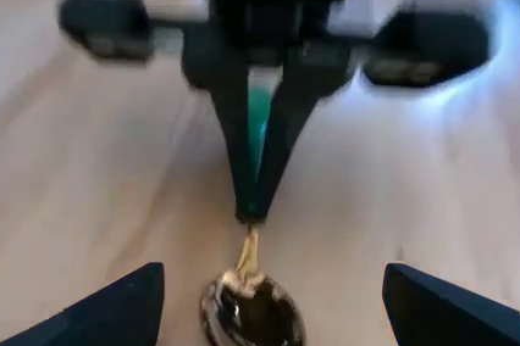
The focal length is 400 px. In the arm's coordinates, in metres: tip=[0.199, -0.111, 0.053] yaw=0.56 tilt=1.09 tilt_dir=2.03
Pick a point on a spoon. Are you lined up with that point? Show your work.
Spoon: at (250, 316)
Where the gripper would land if lowered straight down: (236, 337)
Gap right in the picture ≈ 0.005 m
Gap up in the picture ≈ 0.008 m
Picture right, in the arm's axes = (cos(yaw), sin(yaw)) = (cos(0.56), sin(0.56)) = (0.847, 0.531)
Picture up, in the arm's axes = (-sin(yaw), cos(yaw)) = (-0.531, 0.847)
Move = gap right * picture right + gap up * picture up = 0.005 * (0.847, 0.531) + 0.008 * (-0.531, 0.847) = (0.000, 0.009) m
New position = tip + move = (0.199, -0.111) + (0.000, 0.009) = (0.199, -0.102) m
Length of the move = sqrt(0.000^2 + 0.009^2) = 0.009 m
Lined up (within 0.02 m)? 0.009 < 0.02, so yes
